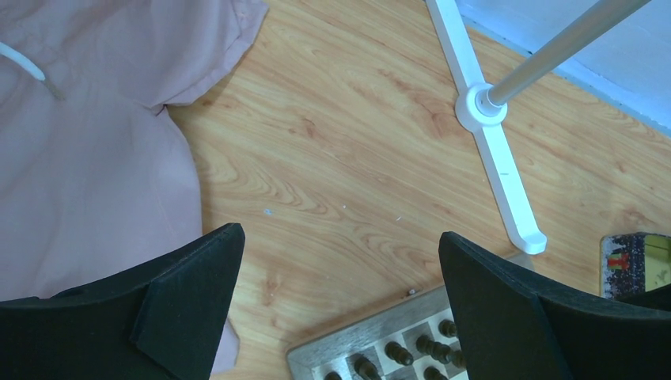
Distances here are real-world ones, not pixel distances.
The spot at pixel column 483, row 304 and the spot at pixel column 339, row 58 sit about 37.2 cm from each other.
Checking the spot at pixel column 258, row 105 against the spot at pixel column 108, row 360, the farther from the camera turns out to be the spot at pixel column 258, row 105.
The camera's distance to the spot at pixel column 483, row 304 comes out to 10.1 cm.
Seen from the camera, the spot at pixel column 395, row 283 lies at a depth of 37.4 cm.
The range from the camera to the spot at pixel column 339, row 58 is 41.5 cm.
